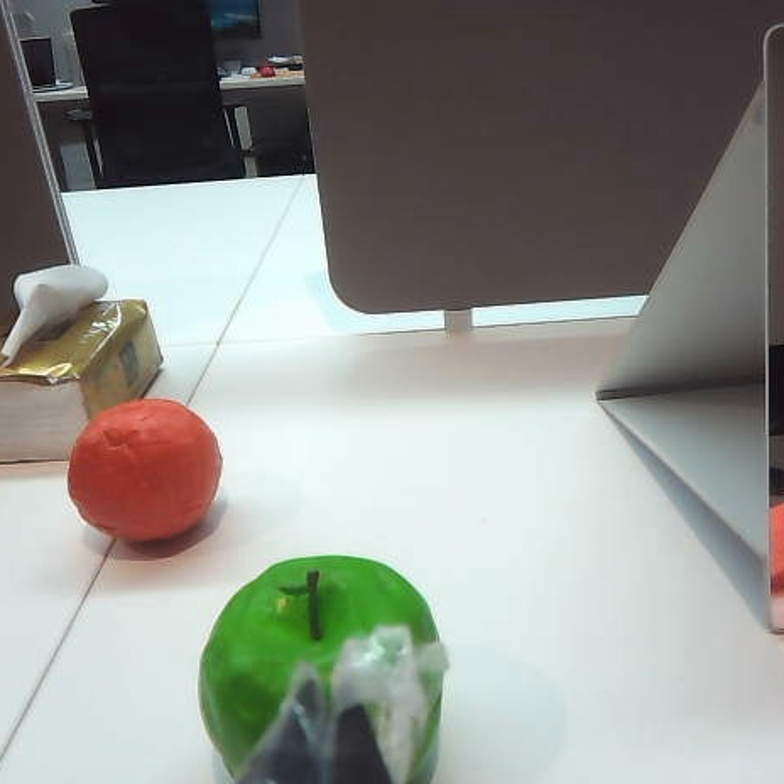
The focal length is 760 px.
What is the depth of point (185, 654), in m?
0.331
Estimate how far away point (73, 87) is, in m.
3.461
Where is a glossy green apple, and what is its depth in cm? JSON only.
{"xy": [304, 649], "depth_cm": 23.6}
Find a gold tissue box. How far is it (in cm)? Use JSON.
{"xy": [41, 389], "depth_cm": 46.3}
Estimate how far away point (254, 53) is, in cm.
343.5
